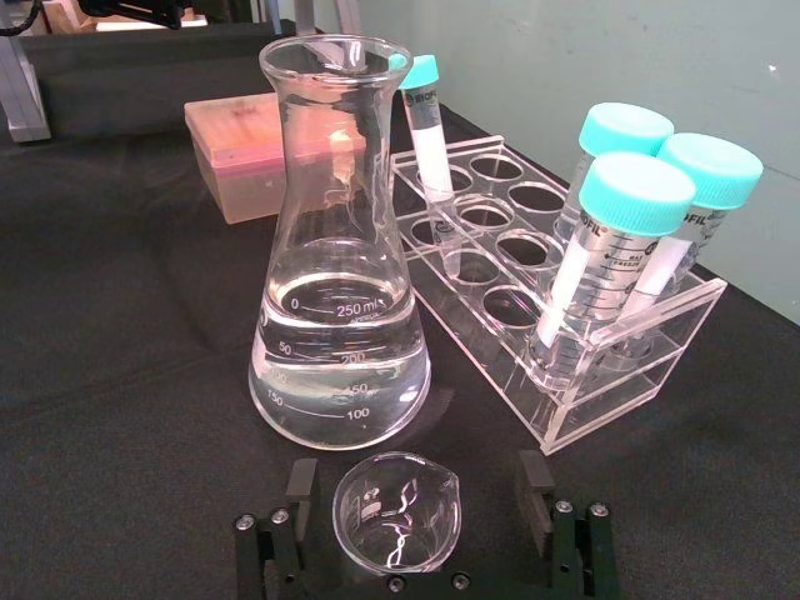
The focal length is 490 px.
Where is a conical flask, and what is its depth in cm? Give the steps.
Pixel: (336, 338)
Endpoints: (340, 34), (340, 450)
Size in pixels = 450 - 34 = 416 px
Real size ≈ 15.7 cm
Distance from the camera = focal length × real size / size in pixels = 490 × 15.7 / 416 = 18.5 cm
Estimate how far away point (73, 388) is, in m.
0.229
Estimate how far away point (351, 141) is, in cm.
14.2
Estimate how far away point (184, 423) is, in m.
0.219
